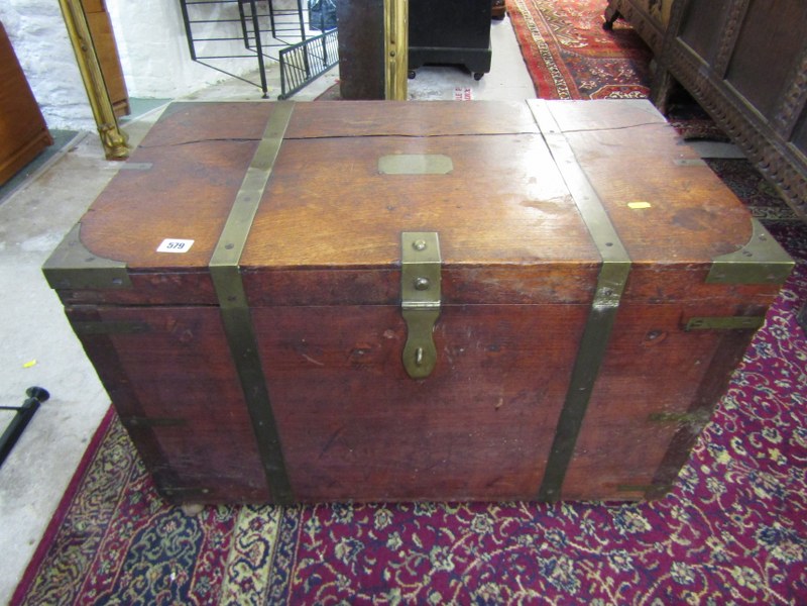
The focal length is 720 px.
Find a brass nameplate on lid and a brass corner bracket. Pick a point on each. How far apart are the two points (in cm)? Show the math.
Brass nameplate on lid: at (415, 164), depth ~ 98.2 cm
Brass corner bracket: at (753, 262), depth ~ 78.8 cm
Difference in the image plane ~ 39.7 cm
Depth difference = 98.2 - 78.8 = 19.4 cm
Straight-line distance = sqrt(difference in the image plane**2 + depth difference**2) = sqrt(39.7**2 + 19.4**2) = 44.2 cm
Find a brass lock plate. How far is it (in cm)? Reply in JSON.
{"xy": [420, 299], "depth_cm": 80.4}
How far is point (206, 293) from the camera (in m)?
0.808
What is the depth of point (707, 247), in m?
0.810
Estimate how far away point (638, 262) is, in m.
0.787
